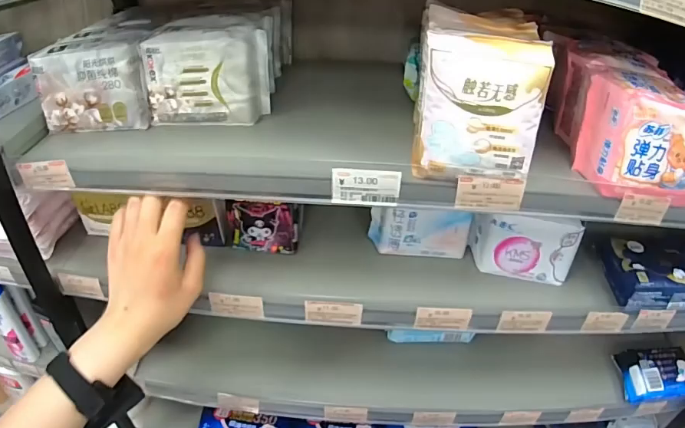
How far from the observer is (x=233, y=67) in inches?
15.64

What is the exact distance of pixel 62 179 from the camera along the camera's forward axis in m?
0.368

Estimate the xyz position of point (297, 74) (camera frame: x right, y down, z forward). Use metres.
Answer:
(-0.055, -0.174, 0.567)

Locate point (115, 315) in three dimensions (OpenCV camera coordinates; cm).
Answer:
(-19.5, 8.8, 36.8)

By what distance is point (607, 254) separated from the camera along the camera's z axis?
1.580 feet

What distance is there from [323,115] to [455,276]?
0.721 ft

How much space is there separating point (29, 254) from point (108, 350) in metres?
0.159

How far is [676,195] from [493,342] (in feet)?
1.228

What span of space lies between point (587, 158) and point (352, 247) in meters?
0.271

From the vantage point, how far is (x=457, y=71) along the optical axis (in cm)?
30.7

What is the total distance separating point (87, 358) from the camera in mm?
340

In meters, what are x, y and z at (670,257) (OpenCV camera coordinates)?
(0.389, 0.048, 0.457)

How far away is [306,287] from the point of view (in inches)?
18.79

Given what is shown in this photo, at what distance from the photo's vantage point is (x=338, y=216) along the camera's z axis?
21.93 inches

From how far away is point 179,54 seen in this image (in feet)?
1.278

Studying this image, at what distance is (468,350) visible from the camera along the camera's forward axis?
0.641 meters
